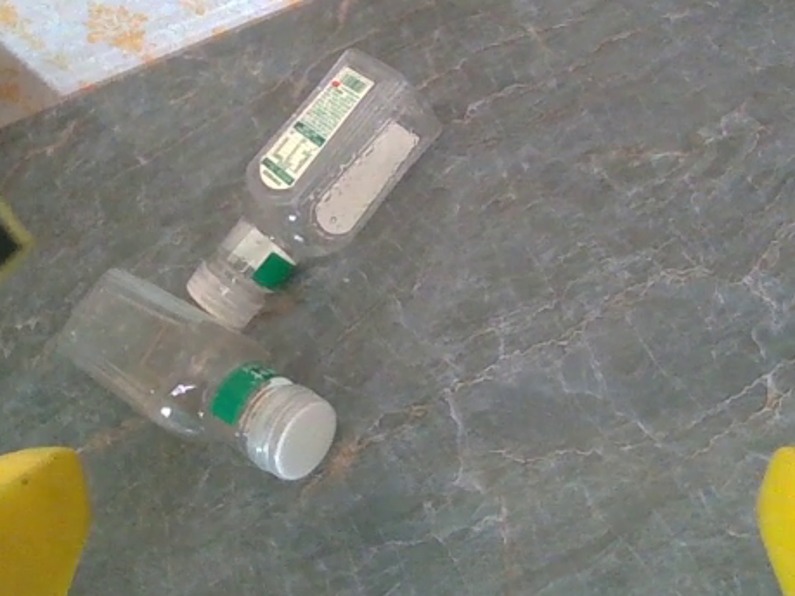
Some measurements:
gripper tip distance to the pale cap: 220 mm
